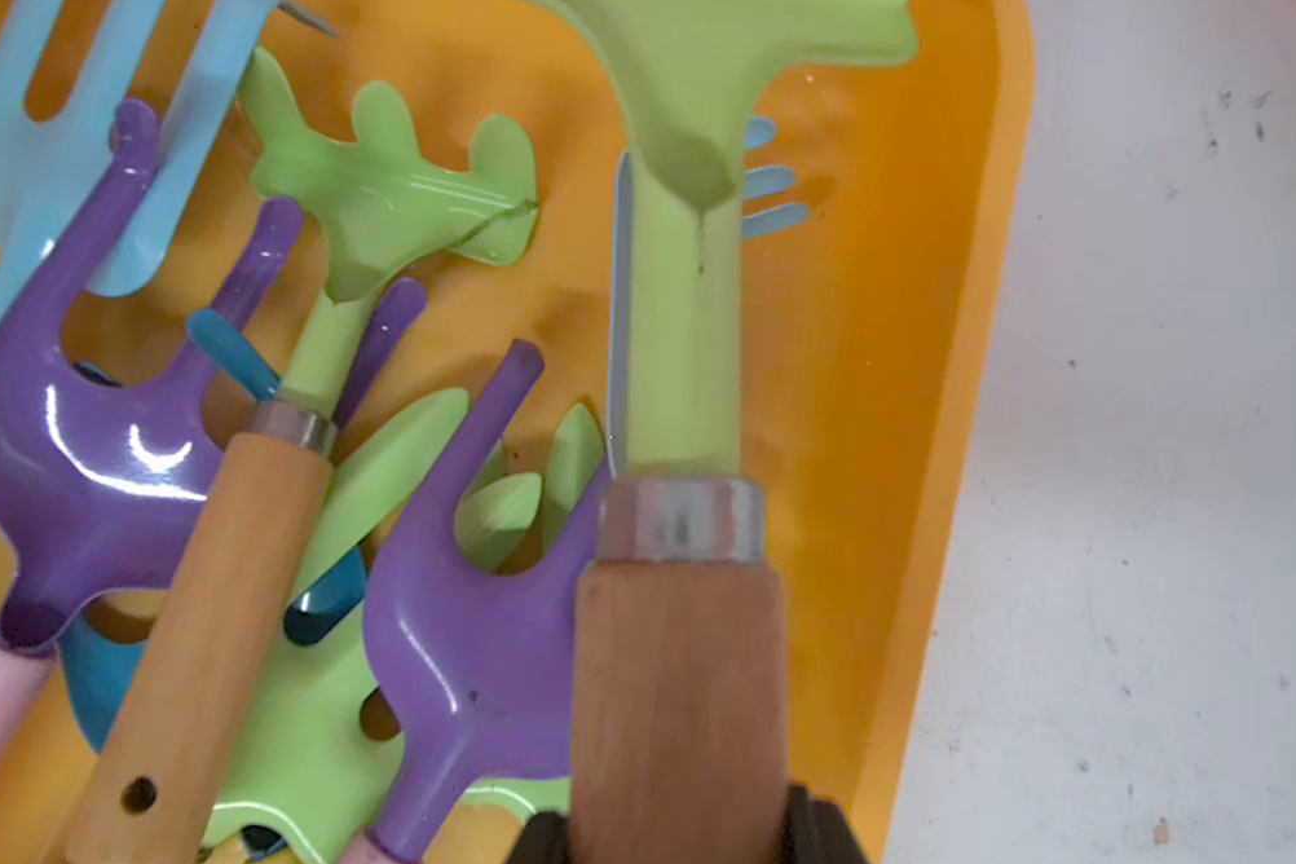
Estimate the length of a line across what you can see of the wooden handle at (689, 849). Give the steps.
True span ≈ 2.1 cm
Edges: (571, 848), (782, 850)
Span in pixels = √((782 − 571)² + (850 − 848)²) = 211 px
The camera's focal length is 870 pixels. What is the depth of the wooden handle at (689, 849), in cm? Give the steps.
Depth = focal length × true span / span in pixels = 870 × 2.1 / 211 = 8.7 cm
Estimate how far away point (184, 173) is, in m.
0.20
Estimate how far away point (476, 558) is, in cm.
20.2
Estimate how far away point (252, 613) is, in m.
0.18
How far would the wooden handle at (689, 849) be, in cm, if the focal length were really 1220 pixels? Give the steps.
Depth = focal length × true span / span in pixels = 1220 × 2.1 / 211 = 12.1 cm
